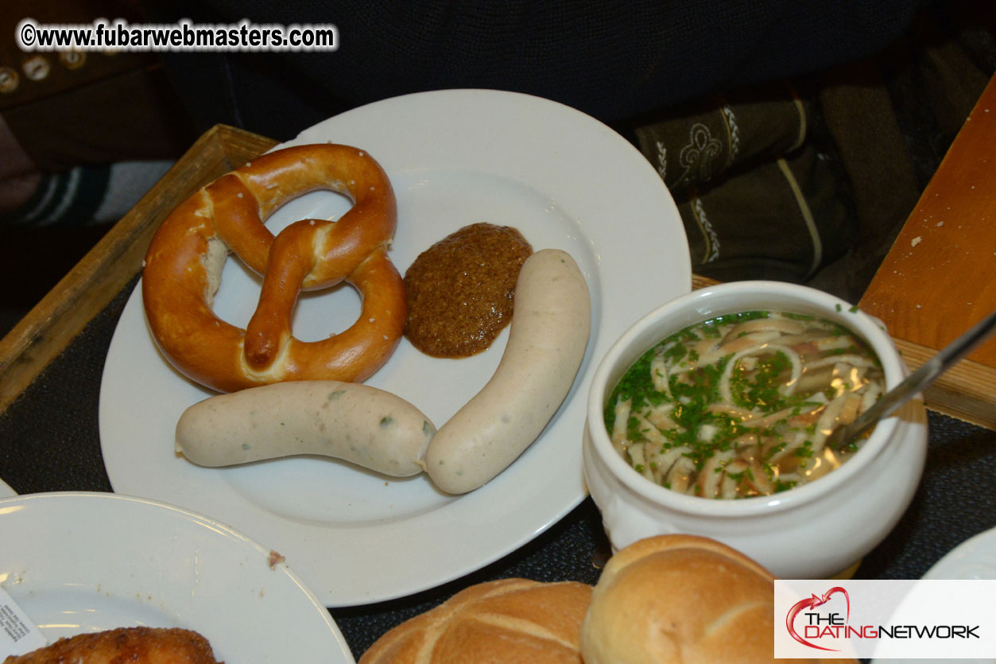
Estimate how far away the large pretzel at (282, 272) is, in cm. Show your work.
Endpoints: (142, 274), (400, 275)
Physical size: about 11.2 cm
Size in the image = sqrt((400 - 142)^2 + (275 - 274)^2) = 258 px
Focal length: about 2610 px
Depth = focal length * physical size / size in the image = 2610 * 11.2 / 258 = 113.3 cm
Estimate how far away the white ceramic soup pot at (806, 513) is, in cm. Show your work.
Endpoints: (583, 434), (927, 434)
Physical size: about 12.6 cm
Size in the image = 927 - 583 = 344 px
Depth = focal length * physical size / size in the image = 2610 * 12.6 / 344 = 95.6 cm
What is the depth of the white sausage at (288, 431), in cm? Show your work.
Endpoints: (179, 420), (435, 433)
Physical size: about 10.6 cm
Size in the image = sqrt((435 - 179)^2 + (433 - 420)^2) = 256 px
Depth = focal length * physical size / size in the image = 2610 * 10.6 / 256 = 108.1 cm
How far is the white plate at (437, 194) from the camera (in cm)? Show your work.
Endpoints: (589, 115), (325, 607)
Physical size: about 23.8 cm
Size in the image = sqrt((589 - 325)^2 + (607 - 115)^2) = 558 px
Depth = focal length * physical size / size in the image = 2610 * 23.8 / 558 = 111.3 cm
